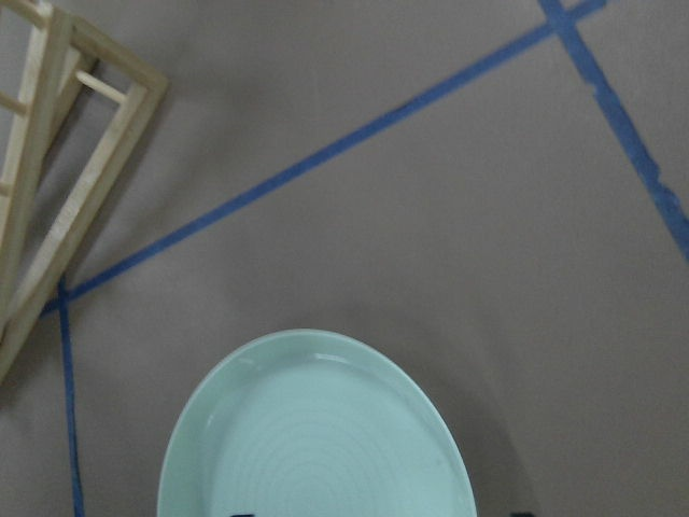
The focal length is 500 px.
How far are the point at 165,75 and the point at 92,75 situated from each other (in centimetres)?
8.1

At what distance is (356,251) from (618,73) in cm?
16.8

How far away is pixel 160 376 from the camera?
345mm

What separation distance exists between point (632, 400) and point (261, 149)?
0.266 meters

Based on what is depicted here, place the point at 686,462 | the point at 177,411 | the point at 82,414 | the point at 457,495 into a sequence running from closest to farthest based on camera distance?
the point at 686,462, the point at 457,495, the point at 177,411, the point at 82,414

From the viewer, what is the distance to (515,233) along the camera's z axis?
26.3cm

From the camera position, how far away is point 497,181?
0.897 ft

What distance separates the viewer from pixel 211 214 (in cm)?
35.6

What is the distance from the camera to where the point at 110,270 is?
38.8 cm

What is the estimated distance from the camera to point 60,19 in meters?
0.329

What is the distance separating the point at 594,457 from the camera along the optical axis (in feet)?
0.749

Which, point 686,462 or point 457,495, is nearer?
point 686,462

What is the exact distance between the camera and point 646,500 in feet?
0.713

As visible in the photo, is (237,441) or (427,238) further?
(237,441)

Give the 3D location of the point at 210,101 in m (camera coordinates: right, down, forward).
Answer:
(-0.102, -0.122, 0.381)

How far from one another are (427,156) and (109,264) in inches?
10.22

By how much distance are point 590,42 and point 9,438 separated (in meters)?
0.497

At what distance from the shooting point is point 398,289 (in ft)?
0.932

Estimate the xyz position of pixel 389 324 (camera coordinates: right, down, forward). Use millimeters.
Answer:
(25, 36, 282)

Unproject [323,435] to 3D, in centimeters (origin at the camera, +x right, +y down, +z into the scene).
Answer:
(-1.2, 9.9, 28.3)

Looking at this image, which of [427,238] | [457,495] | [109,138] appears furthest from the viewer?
[109,138]

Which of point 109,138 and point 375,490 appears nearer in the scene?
point 375,490

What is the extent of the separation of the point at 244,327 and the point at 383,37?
0.209 meters
